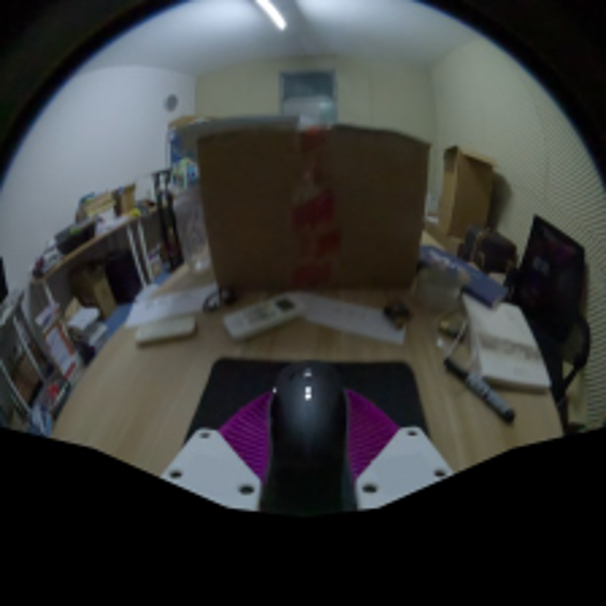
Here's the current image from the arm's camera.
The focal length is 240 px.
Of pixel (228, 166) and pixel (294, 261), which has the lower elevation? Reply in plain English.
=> Pixel (294, 261) is lower.
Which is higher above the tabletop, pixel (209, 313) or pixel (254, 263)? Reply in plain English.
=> It's pixel (254, 263).
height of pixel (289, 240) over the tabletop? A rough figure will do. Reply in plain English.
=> It's 11 centimetres up.
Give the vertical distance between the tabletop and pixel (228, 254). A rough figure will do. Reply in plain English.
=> It's 8 centimetres up.
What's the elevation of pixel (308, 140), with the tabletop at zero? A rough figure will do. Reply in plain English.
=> It's 28 centimetres up.
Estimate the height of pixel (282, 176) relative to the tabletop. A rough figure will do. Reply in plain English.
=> Its height is 22 centimetres.
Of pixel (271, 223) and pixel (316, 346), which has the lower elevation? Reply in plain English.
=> Pixel (316, 346) is lower.
